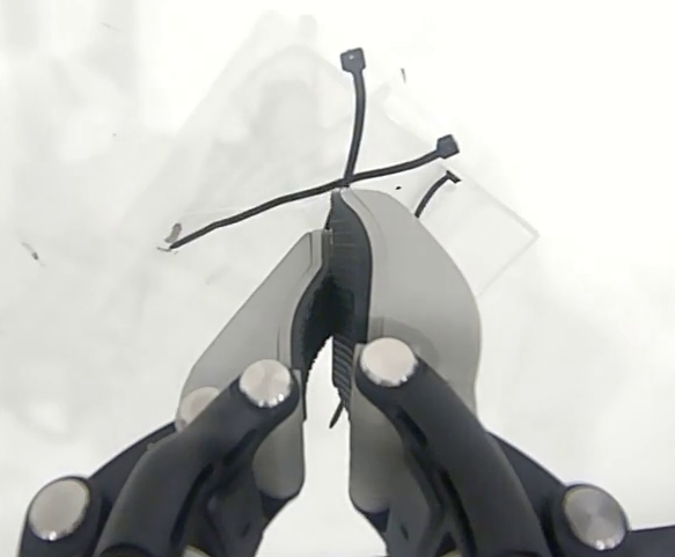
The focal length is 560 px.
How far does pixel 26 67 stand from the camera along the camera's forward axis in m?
0.140

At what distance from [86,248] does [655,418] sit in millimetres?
311

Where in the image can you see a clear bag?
(276,129)

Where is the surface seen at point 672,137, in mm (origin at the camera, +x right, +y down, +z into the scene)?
(127, -53, 207)

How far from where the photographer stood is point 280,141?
17.1 centimetres

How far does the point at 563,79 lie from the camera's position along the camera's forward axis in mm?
182

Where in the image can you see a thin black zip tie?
[360,118]

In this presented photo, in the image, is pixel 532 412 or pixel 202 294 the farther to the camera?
pixel 532 412

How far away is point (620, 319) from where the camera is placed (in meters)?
0.262

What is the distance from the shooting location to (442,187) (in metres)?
0.195

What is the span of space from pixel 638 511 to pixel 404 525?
37.9 cm

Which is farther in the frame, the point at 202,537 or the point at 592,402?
the point at 592,402

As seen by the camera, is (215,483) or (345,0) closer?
(215,483)

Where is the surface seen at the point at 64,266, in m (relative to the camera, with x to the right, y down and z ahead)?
(-0.088, -0.004, 0.178)

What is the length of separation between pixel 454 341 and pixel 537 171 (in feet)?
0.414

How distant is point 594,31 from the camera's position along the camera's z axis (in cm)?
17.4

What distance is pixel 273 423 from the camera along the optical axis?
0.084 m

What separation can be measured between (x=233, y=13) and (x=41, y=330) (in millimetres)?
126

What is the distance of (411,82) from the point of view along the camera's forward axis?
17.0 centimetres
